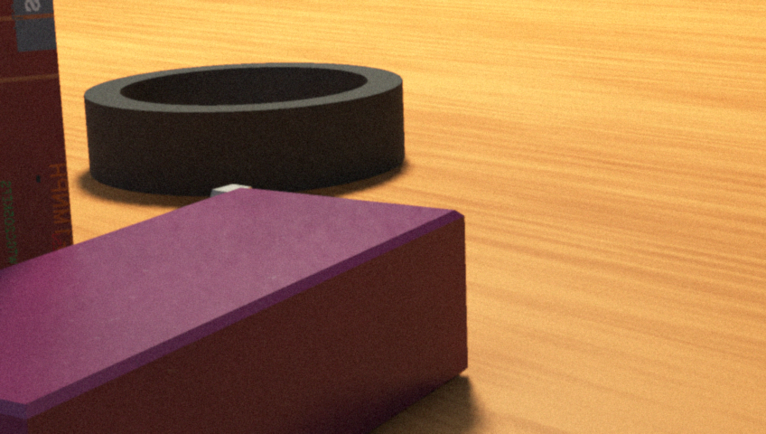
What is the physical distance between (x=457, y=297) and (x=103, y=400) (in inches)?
3.70

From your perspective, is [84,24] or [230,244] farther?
[84,24]

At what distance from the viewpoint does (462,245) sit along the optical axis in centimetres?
27.3

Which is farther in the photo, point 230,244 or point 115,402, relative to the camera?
point 230,244

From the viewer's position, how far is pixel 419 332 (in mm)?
262

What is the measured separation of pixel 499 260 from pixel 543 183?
8.2cm

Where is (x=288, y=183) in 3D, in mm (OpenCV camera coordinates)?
(-27, -10, 430)

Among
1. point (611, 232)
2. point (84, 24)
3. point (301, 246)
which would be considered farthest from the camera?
point (84, 24)

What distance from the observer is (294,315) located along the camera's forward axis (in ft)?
0.748

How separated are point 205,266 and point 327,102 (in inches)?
7.74

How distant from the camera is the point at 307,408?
23.4cm

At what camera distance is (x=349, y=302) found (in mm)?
241

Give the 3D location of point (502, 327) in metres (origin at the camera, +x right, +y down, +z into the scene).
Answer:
(0.024, 0.022, 0.305)

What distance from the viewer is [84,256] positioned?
24.9 cm

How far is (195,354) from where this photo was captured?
20.8 cm

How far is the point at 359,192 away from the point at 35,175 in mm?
164

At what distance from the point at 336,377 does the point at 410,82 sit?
0.390 metres

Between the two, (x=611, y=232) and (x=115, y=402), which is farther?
(x=611, y=232)

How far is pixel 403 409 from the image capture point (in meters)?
0.259

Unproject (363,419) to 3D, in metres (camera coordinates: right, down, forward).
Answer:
(-0.003, 0.033, 0.248)

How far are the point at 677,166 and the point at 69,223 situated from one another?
222 mm

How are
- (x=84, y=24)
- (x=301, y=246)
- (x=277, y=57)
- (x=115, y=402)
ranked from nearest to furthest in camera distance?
(x=115, y=402) → (x=301, y=246) → (x=277, y=57) → (x=84, y=24)

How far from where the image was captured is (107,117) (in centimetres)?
44.0
